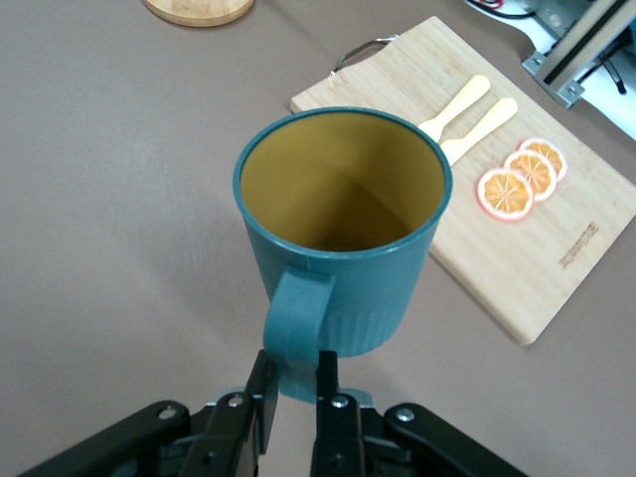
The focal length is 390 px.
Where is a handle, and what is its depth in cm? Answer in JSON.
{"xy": [301, 297], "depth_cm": 12.6}
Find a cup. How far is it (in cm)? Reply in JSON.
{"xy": [343, 188], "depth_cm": 19.8}
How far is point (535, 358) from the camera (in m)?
0.348
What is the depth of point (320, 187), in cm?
19.8
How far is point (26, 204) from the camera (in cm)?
33.2
